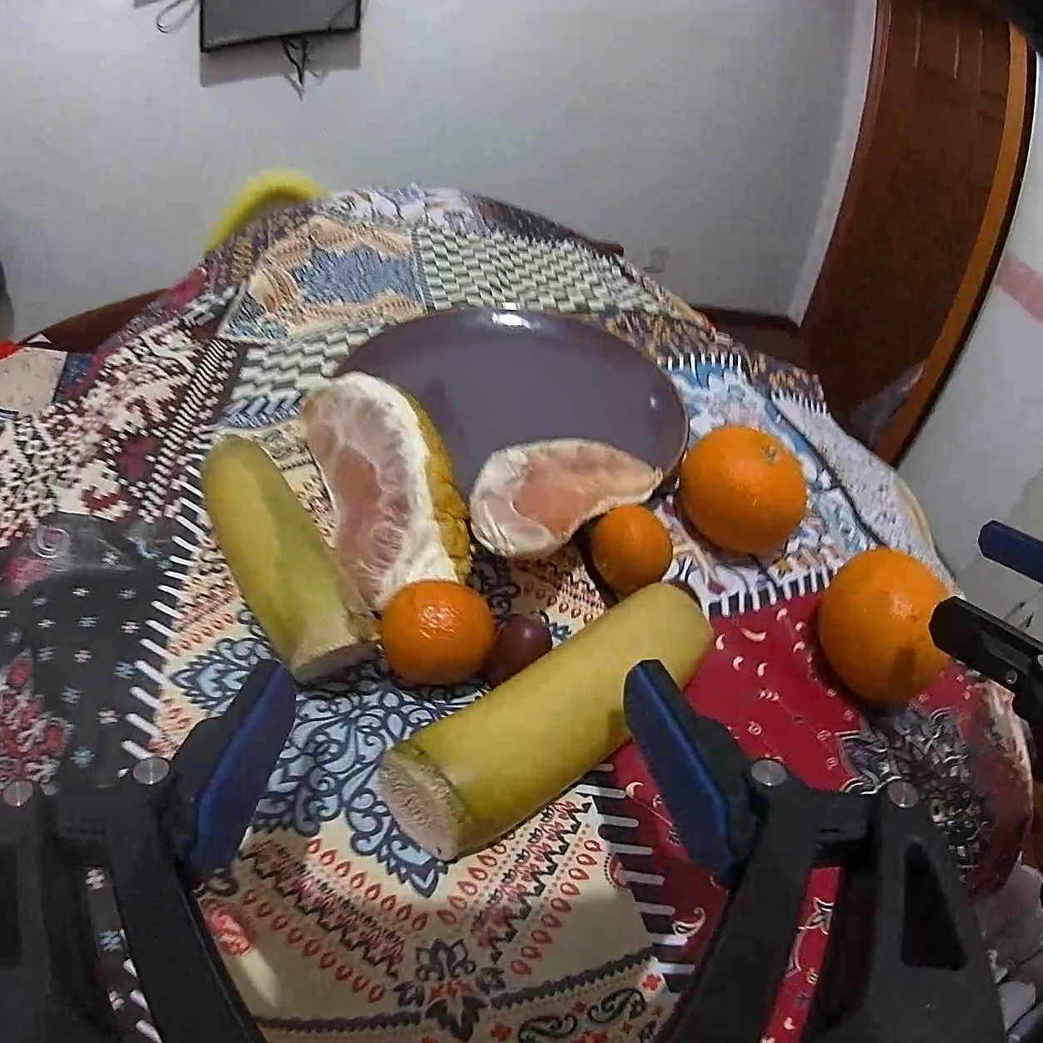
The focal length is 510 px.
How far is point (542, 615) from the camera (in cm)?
18.7
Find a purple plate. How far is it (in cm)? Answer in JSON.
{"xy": [508, 386], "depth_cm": 28.6}
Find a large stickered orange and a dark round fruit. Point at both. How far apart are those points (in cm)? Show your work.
Large stickered orange: pixel (876, 621), depth ≈ 14.0 cm
Dark round fruit: pixel (518, 646), depth ≈ 16.2 cm
Gap across the image ≈ 13.4 cm
Depth gap = 16.2 - 14.0 = 2.2 cm
Total distance = √(gap across the image² + depth gap²) = √(13.4² + 2.2²) = 13.6 cm
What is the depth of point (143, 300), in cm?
68.3
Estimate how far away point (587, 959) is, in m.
0.09
